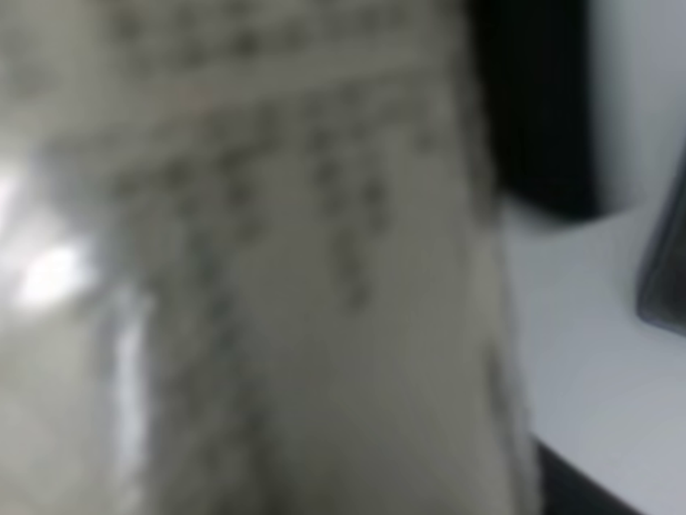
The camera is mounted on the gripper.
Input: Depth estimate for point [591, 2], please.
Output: 388 millimeters
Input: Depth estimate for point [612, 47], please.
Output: 384 millimeters
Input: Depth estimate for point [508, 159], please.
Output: 379 millimeters
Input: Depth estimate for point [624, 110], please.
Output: 378 millimeters
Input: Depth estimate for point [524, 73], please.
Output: 379 millimeters
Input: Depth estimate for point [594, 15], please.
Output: 387 millimeters
